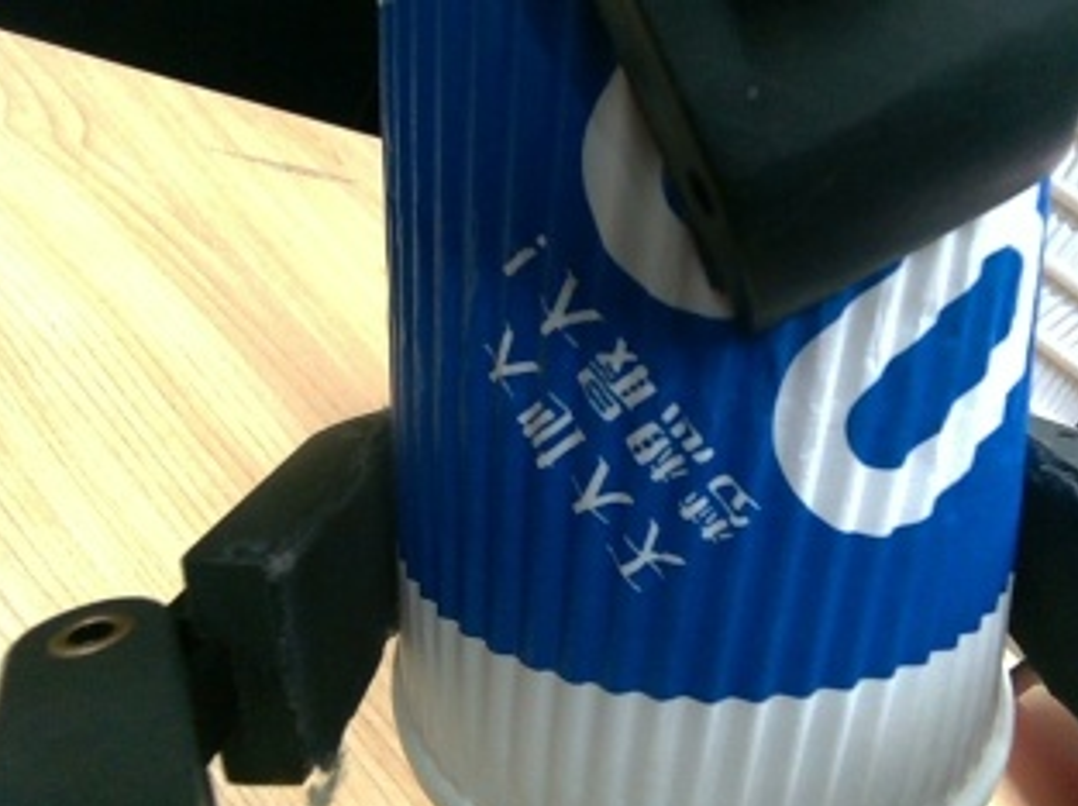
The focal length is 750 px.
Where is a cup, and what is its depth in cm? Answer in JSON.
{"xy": [707, 504], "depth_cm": 5.8}
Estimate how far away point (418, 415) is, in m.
0.069
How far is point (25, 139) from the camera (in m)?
0.277
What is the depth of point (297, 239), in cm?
34.5
